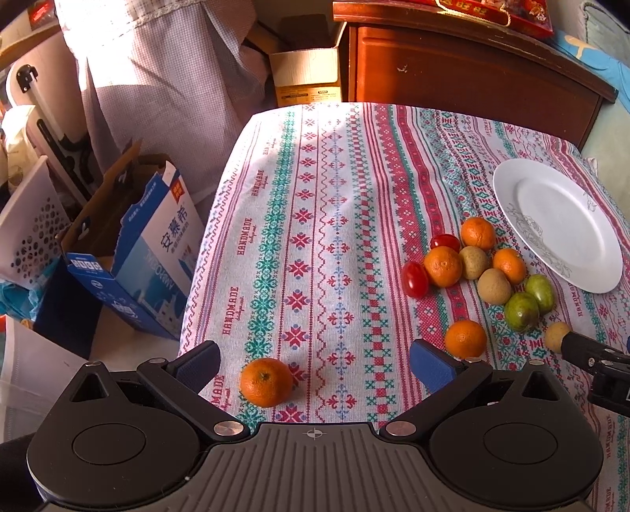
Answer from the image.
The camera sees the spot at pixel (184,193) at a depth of 0.488m.
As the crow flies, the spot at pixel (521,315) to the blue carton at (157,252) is 0.490m.
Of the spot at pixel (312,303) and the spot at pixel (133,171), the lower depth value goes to the spot at pixel (312,303).
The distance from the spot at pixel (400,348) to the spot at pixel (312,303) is 0.070m.
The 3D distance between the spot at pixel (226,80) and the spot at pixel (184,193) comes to 0.219m.
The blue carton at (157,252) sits 0.434m from the camera.
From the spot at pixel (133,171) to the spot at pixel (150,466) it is 0.540m.
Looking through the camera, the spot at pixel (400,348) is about 0.191m away.
